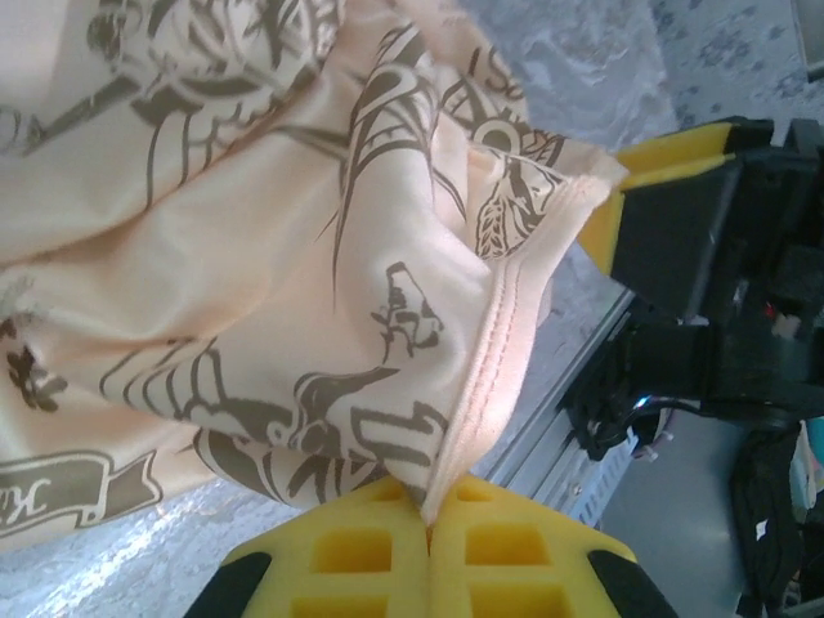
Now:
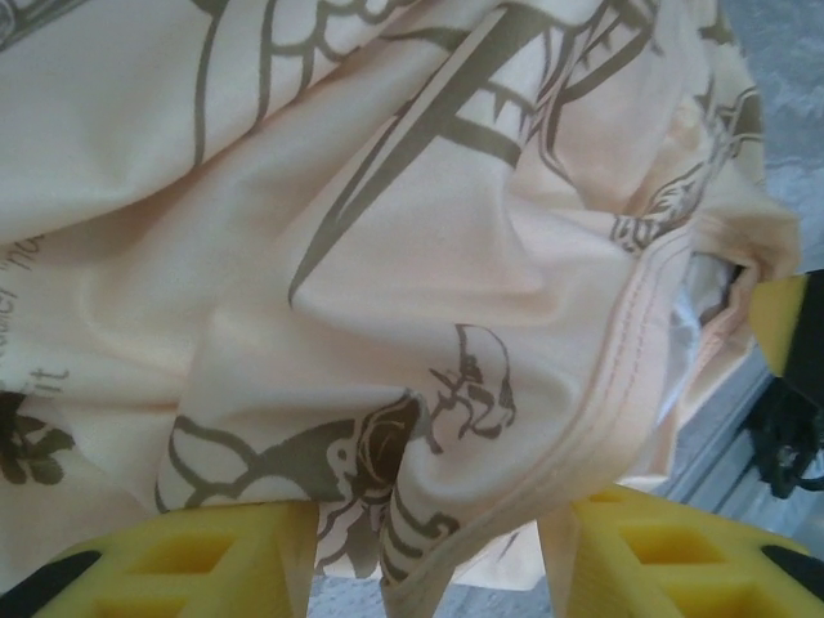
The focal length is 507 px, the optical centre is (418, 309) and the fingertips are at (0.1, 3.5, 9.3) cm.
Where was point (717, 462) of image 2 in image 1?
[543, 436]
